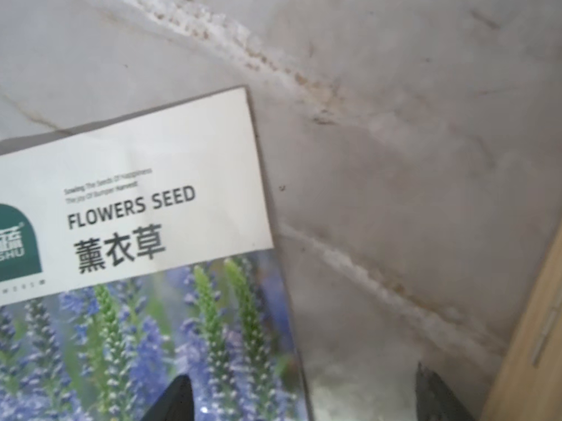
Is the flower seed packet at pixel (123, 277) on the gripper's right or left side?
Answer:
Left.
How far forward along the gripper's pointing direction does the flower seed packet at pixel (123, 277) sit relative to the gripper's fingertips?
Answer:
2.7 centimeters.
